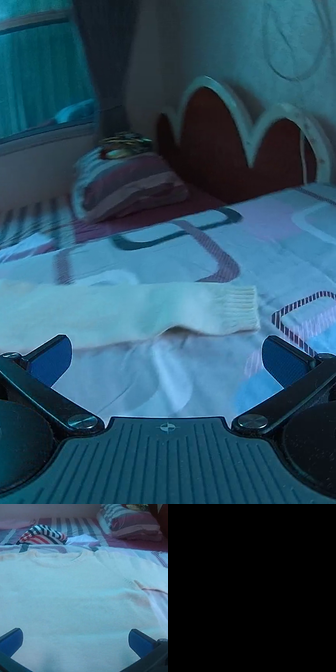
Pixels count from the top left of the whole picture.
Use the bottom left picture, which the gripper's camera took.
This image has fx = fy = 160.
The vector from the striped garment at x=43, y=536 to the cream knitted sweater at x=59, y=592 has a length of 68.2 cm.
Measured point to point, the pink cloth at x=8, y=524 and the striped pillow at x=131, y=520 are 124.4 cm apart.
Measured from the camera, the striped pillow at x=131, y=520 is 130.0 cm away.
